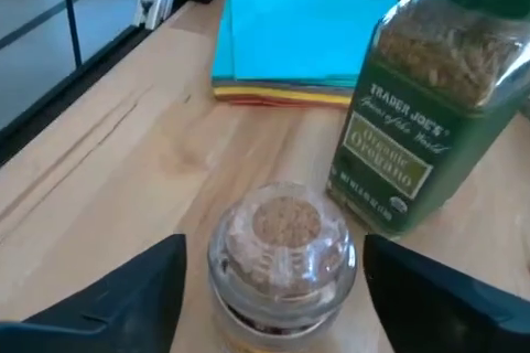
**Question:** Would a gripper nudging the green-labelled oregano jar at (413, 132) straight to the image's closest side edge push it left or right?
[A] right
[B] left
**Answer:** A

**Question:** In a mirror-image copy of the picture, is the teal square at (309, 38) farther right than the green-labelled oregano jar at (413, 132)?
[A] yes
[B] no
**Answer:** A

